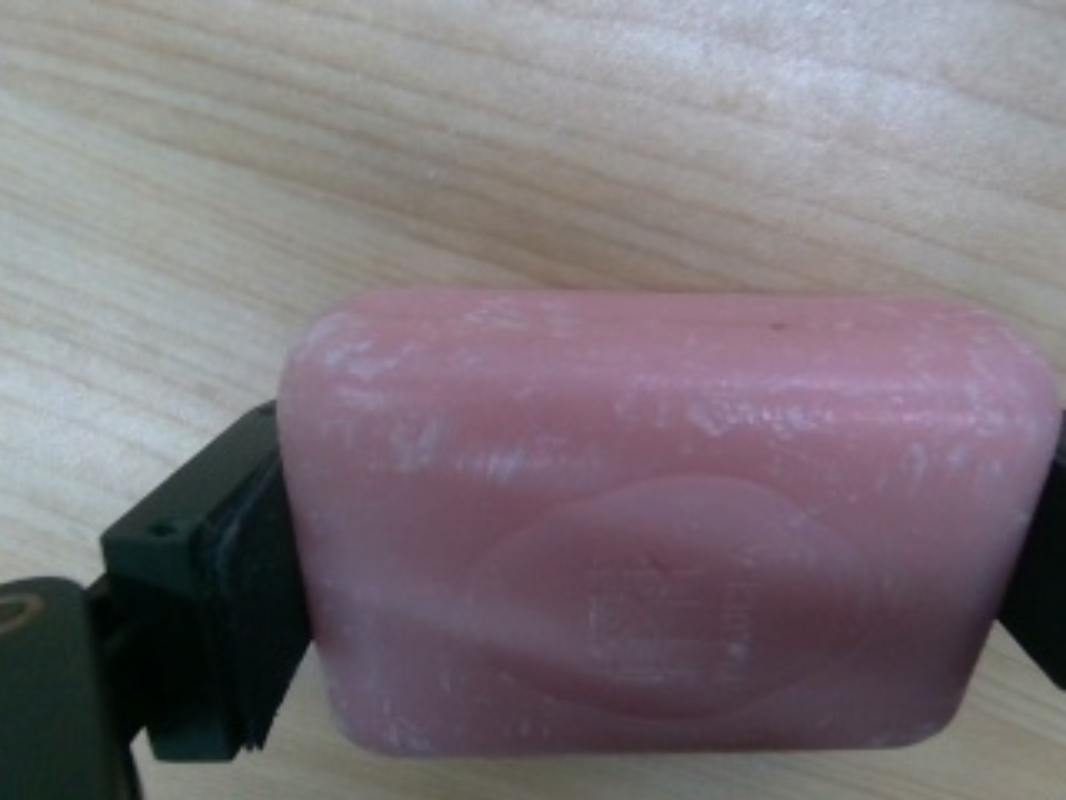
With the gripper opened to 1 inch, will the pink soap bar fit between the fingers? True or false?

False.

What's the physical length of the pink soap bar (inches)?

2.8

